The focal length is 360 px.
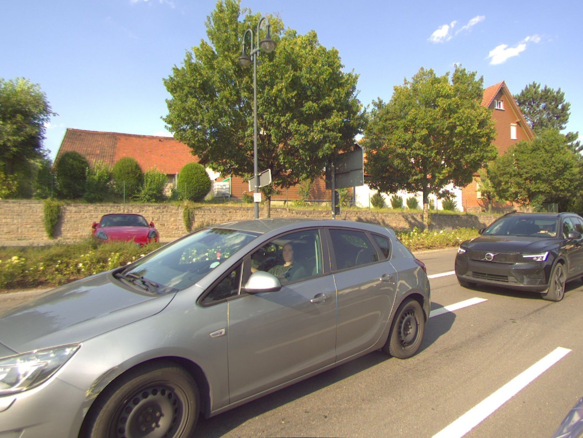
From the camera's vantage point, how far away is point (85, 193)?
67.5 feet

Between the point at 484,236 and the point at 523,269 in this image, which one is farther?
the point at 484,236

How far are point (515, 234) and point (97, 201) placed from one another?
2080 centimetres

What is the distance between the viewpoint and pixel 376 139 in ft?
60.2

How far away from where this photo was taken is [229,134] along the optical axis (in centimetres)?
1264

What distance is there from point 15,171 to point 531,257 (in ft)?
78.1

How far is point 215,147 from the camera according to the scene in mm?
13357

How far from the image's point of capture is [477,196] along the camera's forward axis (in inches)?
1348

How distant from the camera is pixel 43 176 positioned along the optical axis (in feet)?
66.0

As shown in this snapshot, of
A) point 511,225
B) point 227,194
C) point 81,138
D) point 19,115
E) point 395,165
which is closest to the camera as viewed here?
point 511,225

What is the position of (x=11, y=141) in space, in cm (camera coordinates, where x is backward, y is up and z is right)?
(-1697, 339, -1277)

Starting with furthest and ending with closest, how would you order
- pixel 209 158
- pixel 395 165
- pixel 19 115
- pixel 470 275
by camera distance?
pixel 19 115 > pixel 395 165 > pixel 209 158 > pixel 470 275

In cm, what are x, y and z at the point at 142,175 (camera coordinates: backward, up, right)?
(-2217, 256, -896)

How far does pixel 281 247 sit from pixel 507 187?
26.2m

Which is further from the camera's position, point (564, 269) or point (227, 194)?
point (227, 194)

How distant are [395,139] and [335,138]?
5875 millimetres

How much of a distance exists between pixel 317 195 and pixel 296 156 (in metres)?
13.9

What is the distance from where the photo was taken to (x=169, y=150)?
136 feet

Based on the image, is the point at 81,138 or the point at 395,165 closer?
the point at 395,165

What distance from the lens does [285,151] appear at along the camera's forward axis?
1521 centimetres

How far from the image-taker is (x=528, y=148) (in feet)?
75.6

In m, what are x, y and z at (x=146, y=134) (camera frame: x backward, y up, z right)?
(-43.25, 9.55, -17.07)

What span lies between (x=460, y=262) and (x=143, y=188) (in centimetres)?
1949
